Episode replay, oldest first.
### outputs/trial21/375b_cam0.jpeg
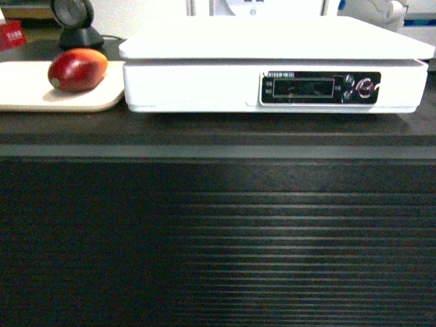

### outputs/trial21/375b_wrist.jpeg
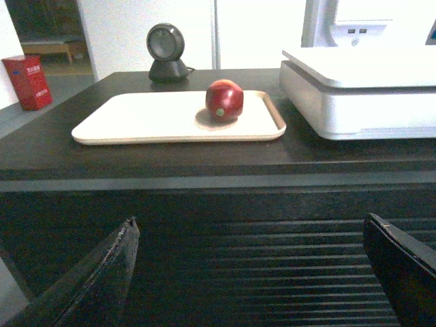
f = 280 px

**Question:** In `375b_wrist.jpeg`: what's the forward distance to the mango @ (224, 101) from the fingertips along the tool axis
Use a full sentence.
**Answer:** In the gripper's forward direction, the gap from the tips to the mango @ (224, 101) measures 31.9cm.

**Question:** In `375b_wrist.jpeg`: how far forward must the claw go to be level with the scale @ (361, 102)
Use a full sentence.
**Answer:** Along where the gripper points, the separation between its tips and the scale @ (361, 102) is 22.8cm.

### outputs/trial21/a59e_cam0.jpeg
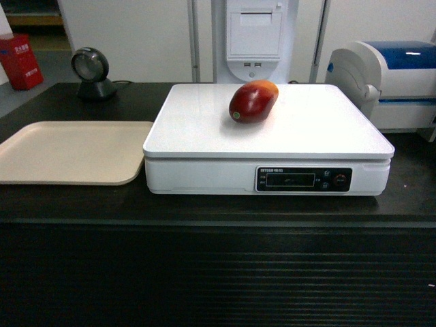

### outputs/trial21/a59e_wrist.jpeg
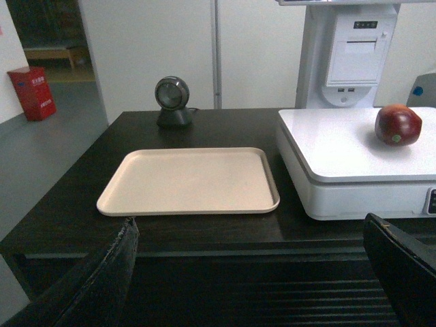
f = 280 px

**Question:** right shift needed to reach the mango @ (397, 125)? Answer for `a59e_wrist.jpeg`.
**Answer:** Yep.

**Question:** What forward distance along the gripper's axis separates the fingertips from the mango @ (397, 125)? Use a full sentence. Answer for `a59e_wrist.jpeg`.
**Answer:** For the fingertips to be even with the mango @ (397, 125), the arm must advance 30.3cm.

